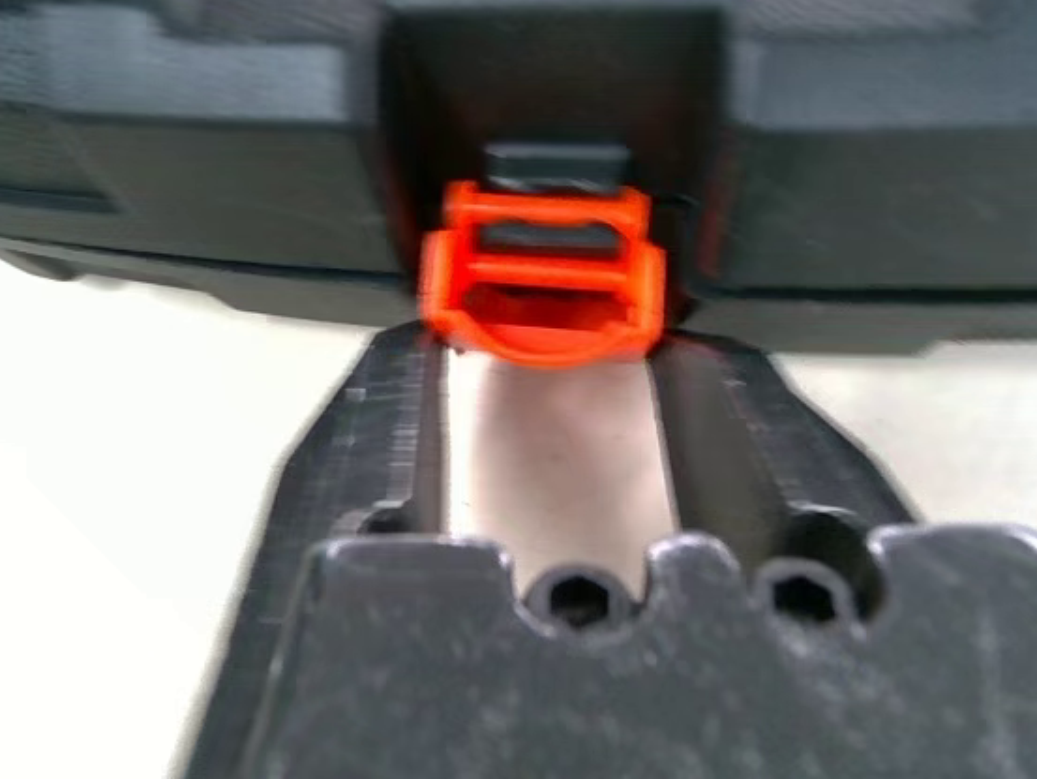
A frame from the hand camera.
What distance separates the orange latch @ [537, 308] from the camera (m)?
0.095 metres

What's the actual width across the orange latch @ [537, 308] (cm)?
2.9 centimetres

